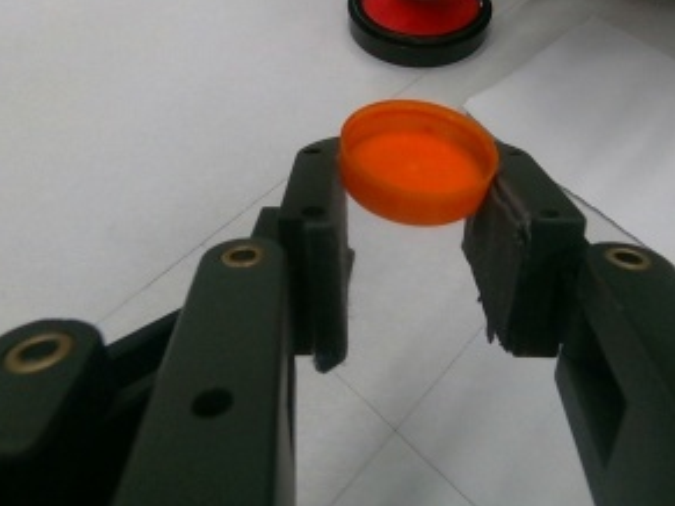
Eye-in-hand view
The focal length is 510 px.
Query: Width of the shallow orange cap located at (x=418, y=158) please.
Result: 1.3 inches
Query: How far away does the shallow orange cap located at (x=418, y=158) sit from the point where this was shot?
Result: 4.2 inches
